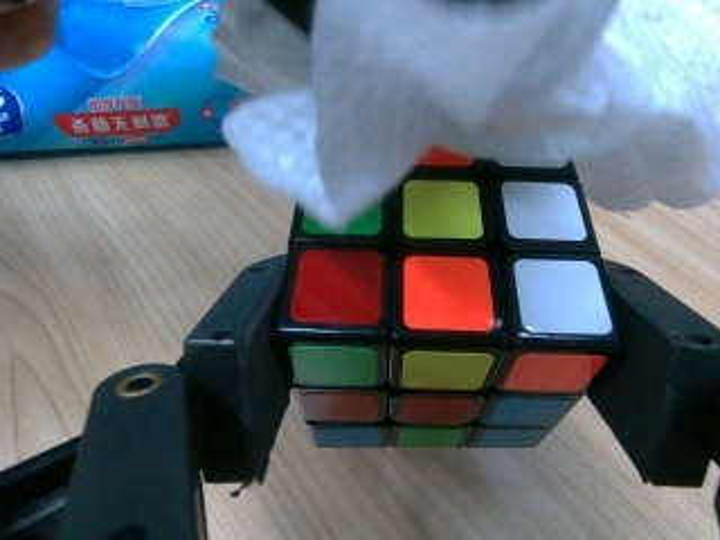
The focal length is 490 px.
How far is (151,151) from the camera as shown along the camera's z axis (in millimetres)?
284

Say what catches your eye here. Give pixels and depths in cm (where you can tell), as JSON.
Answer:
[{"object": "white wet wipe", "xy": [518, 91]}, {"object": "scrambled puzzle cube", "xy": [448, 295], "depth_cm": 8.0}]

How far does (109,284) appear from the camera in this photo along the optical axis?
221mm

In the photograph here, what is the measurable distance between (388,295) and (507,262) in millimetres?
22

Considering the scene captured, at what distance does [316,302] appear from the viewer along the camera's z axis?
81 mm

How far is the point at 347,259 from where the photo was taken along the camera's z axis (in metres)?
0.09

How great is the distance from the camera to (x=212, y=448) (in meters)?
0.07

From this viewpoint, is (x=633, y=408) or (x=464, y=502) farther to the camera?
(x=464, y=502)

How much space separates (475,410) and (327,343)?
0.04 m

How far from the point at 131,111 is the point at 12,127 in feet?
0.19

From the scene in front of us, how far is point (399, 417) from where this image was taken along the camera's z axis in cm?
9.8

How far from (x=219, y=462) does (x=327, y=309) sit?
28 millimetres

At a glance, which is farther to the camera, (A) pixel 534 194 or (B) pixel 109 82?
(B) pixel 109 82

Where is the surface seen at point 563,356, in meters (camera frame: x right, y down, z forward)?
(0.033, 0.014, 0.077)

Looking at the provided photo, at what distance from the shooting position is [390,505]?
0.16 metres

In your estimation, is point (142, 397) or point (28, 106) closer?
point (142, 397)

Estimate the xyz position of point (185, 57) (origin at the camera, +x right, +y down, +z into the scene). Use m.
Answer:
(-0.086, -0.106, 0.247)

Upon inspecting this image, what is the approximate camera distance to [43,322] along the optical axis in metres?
0.21
